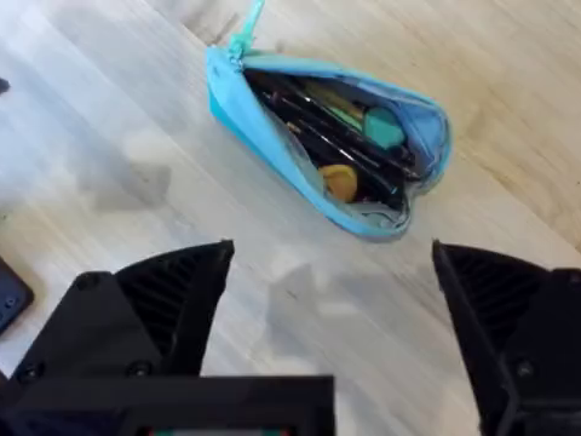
Query: If you measured from the camera, would pixel (251, 274) or pixel (92, 320) be closer?
A) pixel (92, 320)
B) pixel (251, 274)
Result: A) pixel (92, 320)
Query: Depth estimate for pixel (210, 114), please.
A) 17.6 inches
B) 11.8 inches
Result: A) 17.6 inches
Query: Camera distance of pixel (416, 205)?
A) 16.3 inches
B) 6.6 inches
C) 25.6 inches
D) 10.3 inches
Result: A) 16.3 inches
Query: Let me know the depth of pixel (478, 103).
A) 34.8 inches
B) 74.1 inches
C) 157.8 inches
D) 16.4 inches
Result: D) 16.4 inches
Query: Where along the depth axis is pixel (372, 307), counting from the camera?
A) 45.5 inches
B) 9.6 inches
C) 16.1 inches
D) 27.1 inches
Result: C) 16.1 inches
Query: Range to pixel (579, 263)?
A) 28.9 inches
B) 4.3 inches
C) 8.2 inches
D) 15.4 inches
Result: D) 15.4 inches
